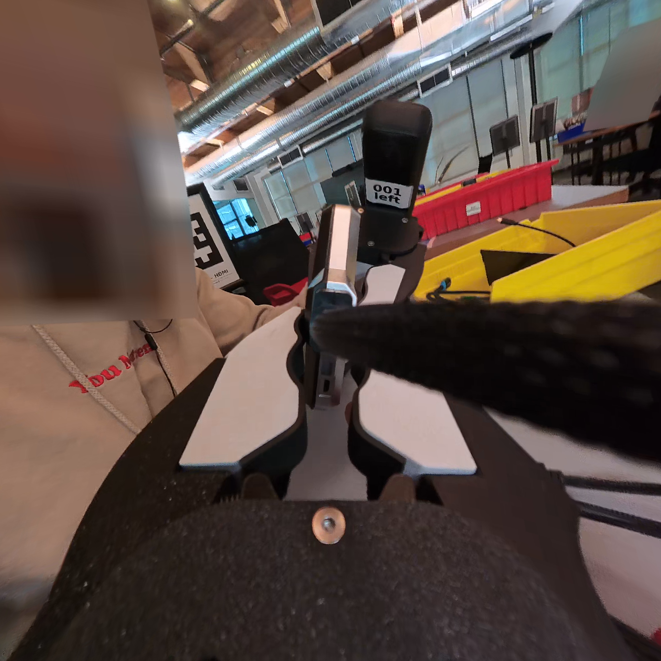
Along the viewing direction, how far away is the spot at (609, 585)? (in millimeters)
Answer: The spot at (609, 585) sits about 157 mm away.
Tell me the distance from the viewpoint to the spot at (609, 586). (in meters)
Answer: Somewhere near 0.156 m.
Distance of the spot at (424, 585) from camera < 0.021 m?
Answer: no
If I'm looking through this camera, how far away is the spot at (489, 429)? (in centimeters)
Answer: Its depth is about 7.2 cm.
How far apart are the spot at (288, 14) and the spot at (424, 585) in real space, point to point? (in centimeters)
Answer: I get 508.7 cm.
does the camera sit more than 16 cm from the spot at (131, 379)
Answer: yes
